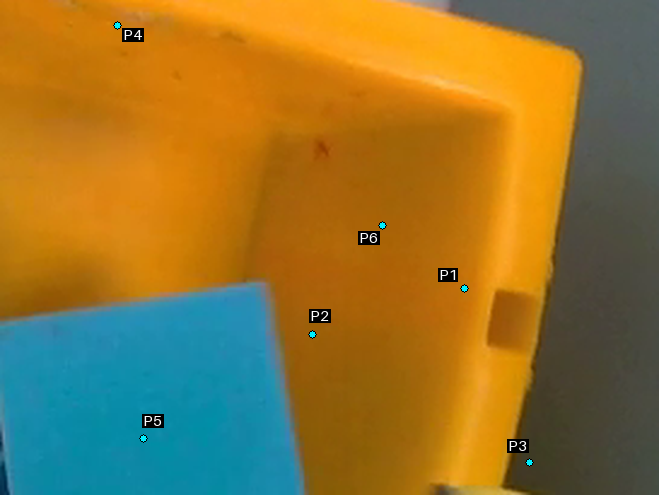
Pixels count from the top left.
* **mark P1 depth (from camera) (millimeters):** 123
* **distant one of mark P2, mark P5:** mark P2
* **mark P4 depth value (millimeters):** 110
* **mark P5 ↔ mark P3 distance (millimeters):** 63
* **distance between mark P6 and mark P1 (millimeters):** 23
